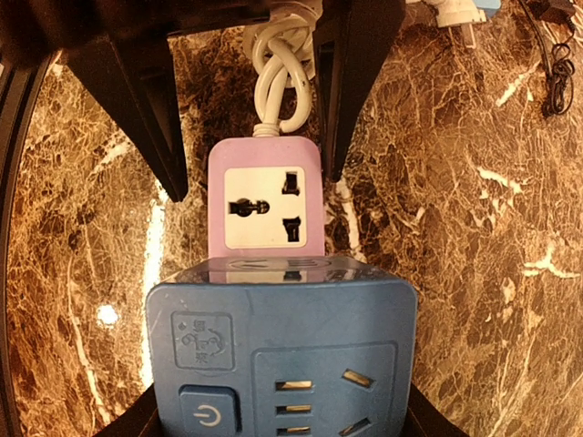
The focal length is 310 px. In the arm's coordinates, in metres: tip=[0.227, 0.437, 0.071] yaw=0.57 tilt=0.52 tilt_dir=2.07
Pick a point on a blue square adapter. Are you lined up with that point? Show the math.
Blue square adapter: pixel (270, 346)
Spot straight below the gripper: (283, 377)
Gap right in the picture ≈ -0.004 m
Gap up in the picture ≈ 0.024 m
Picture right, in the arm's axes = (cos(yaw), sin(yaw)) = (cos(0.57), sin(0.57)) = (0.842, 0.540)
Picture up, in the arm's axes = (-sin(yaw), cos(yaw)) = (-0.540, 0.842)
Move = gap right · picture right + gap up · picture up = -0.004 · (0.842, 0.540) + 0.024 · (-0.540, 0.842) = (-0.016, 0.018) m
New position = tip + move = (0.227, 0.437) + (-0.016, 0.018) = (0.211, 0.455) m
Distance to move = √((-0.016)² + 0.018²) = 0.024 m
Lined up (within 0.02 m)? 0.024 ≥ 0.02, so no
